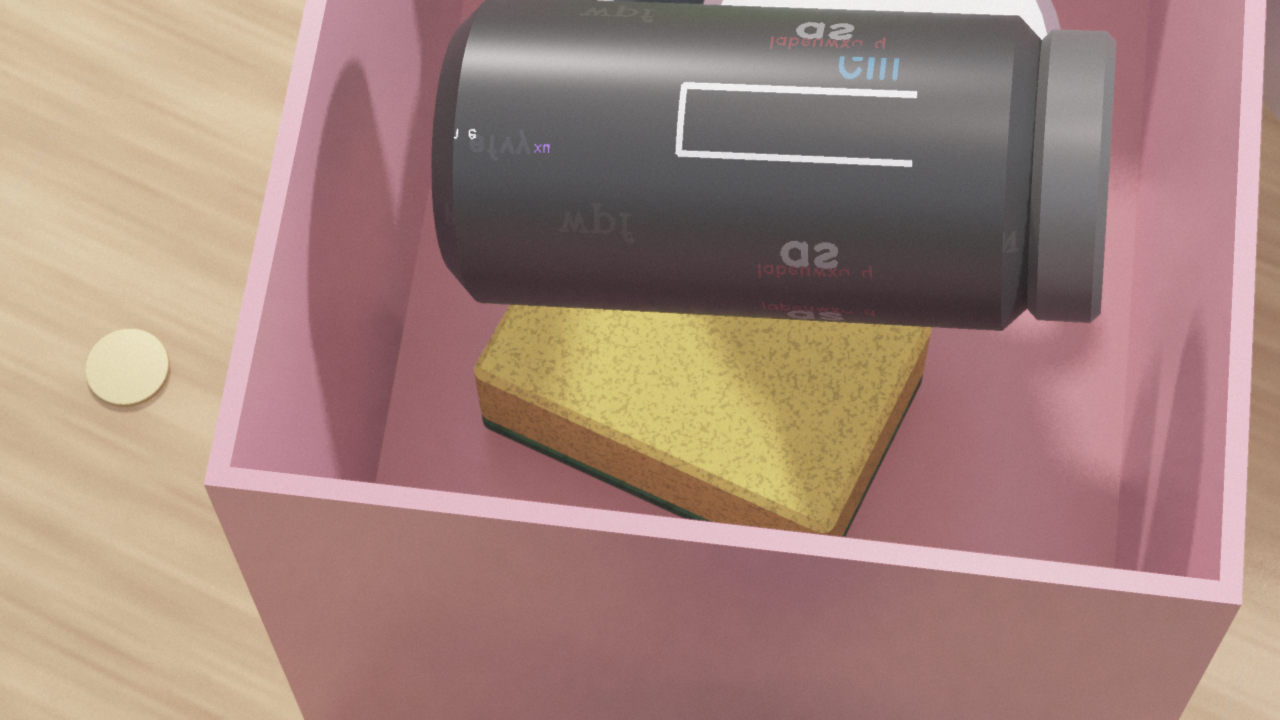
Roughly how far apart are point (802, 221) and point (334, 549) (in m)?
0.116

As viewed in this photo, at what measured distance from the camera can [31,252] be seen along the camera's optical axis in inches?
29.25

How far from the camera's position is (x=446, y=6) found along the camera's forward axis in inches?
29.15

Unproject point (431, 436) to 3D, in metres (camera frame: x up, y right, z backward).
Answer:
(-0.020, -0.055, -0.715)

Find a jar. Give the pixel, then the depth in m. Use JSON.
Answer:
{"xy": [774, 162], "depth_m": 0.544}

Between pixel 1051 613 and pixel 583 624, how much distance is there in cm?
10.2

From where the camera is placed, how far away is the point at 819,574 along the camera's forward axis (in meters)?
0.531

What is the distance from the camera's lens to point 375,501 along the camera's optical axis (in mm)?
528

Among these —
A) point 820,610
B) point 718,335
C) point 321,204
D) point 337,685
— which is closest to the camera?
point 820,610

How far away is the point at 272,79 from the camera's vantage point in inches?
30.10

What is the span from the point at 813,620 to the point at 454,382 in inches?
7.57

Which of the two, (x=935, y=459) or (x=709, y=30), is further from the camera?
(x=935, y=459)

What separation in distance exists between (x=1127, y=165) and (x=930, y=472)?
10.7 centimetres

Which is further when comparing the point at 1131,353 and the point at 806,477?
the point at 1131,353

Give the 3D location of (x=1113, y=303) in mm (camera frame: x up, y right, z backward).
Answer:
(15, 126, -728)

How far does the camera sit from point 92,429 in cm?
72.1

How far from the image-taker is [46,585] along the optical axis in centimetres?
70.3

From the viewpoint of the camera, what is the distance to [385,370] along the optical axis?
706mm
